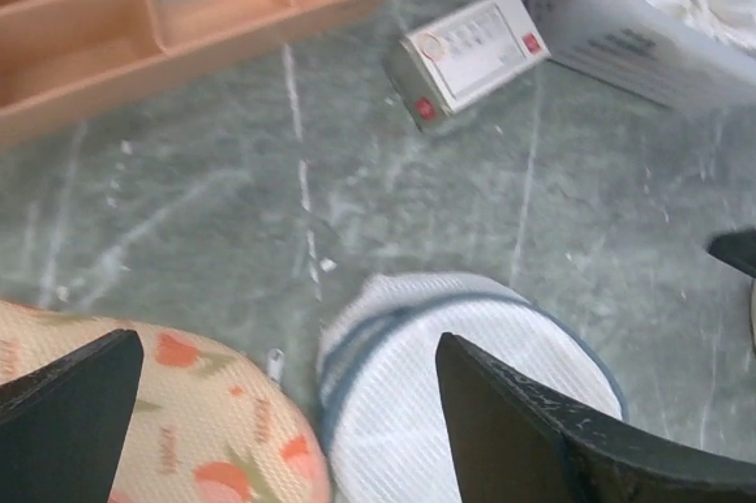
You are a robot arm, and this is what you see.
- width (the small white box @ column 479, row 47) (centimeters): 6
